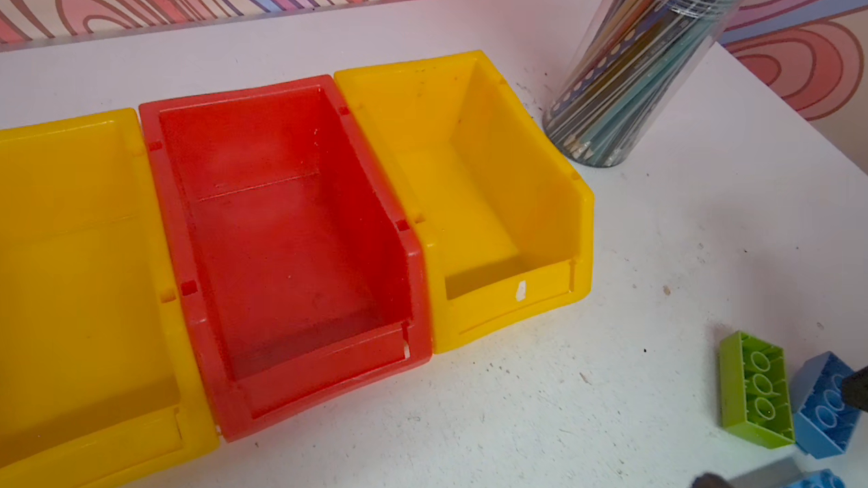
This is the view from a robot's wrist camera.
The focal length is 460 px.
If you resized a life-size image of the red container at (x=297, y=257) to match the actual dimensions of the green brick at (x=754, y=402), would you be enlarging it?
No
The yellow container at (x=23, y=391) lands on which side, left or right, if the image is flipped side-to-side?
Right
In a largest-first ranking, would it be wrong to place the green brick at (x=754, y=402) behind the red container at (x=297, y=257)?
No
